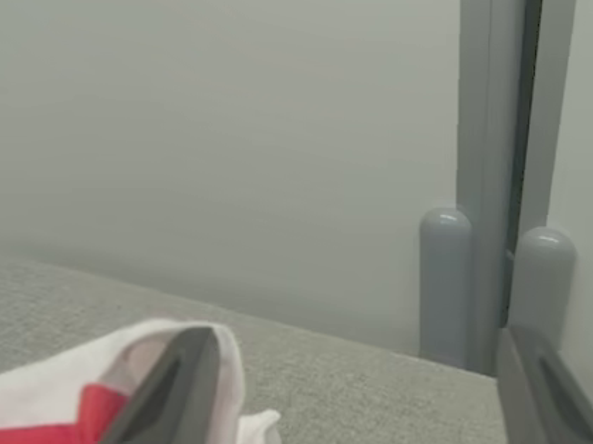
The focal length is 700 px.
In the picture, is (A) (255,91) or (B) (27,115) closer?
(A) (255,91)

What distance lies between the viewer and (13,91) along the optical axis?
2.148 feet

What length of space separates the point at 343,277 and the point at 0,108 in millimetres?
361

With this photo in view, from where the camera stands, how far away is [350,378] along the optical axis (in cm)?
19.6

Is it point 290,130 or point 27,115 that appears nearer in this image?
point 290,130

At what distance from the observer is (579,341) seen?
48.6 cm

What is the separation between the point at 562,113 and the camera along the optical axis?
0.413 m

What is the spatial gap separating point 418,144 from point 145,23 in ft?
0.737

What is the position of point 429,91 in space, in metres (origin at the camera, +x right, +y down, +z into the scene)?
(0.085, -0.084, 0.454)

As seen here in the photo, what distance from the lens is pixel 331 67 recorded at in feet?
1.575

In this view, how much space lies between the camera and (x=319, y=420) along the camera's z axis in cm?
17.7

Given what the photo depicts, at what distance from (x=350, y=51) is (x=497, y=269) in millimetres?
187

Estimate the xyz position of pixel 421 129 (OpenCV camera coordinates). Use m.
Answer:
(0.083, -0.062, 0.471)

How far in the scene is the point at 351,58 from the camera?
47.0cm

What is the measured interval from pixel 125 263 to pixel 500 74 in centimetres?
42.5

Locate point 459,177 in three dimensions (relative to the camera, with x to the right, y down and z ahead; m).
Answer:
(0.111, -0.030, 0.475)

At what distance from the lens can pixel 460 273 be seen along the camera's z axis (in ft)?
1.653

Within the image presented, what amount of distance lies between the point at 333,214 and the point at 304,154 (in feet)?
0.170

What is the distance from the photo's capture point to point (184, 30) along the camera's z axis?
0.525 m
